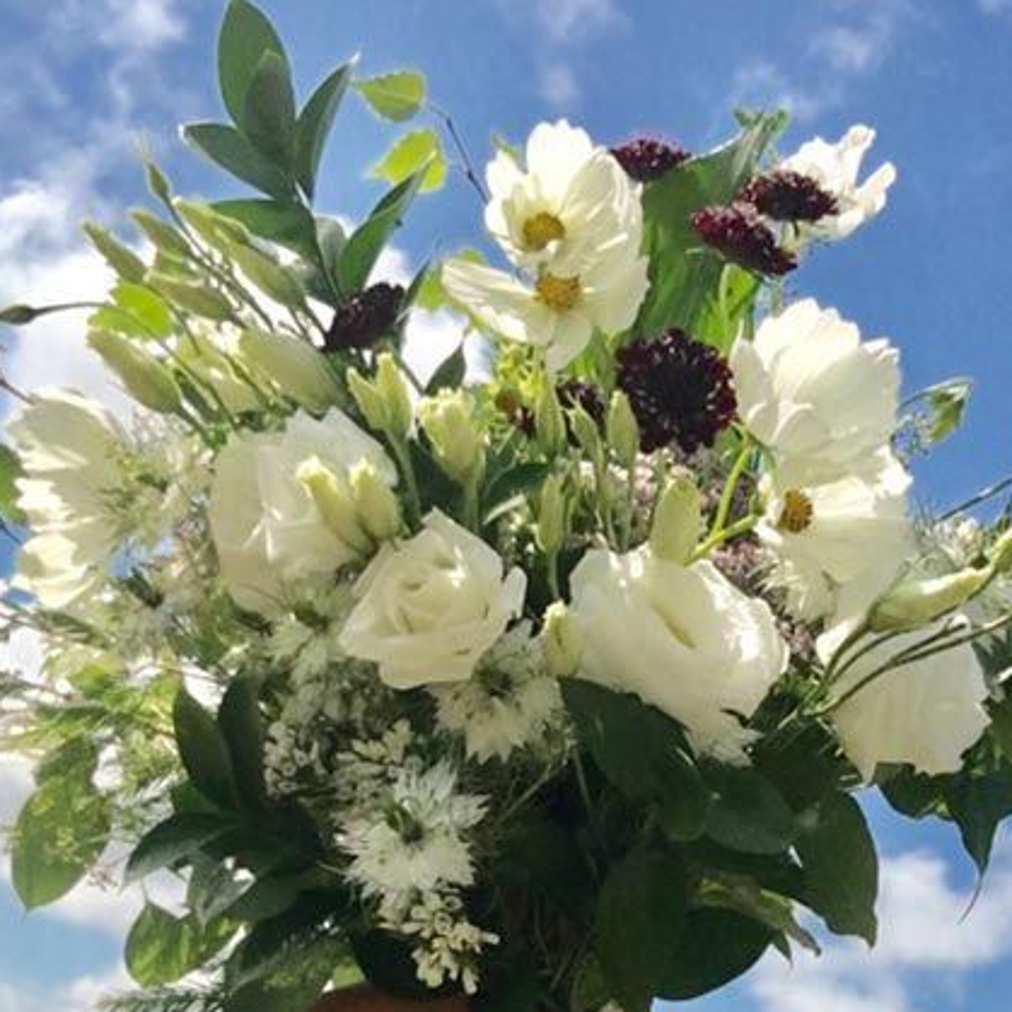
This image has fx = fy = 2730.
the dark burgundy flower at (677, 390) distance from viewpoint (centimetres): 94.6
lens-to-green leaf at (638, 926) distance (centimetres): 94.0
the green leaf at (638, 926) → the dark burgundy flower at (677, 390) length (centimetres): 18.6
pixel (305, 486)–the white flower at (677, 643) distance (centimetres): 13.4
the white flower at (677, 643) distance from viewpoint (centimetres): 90.1
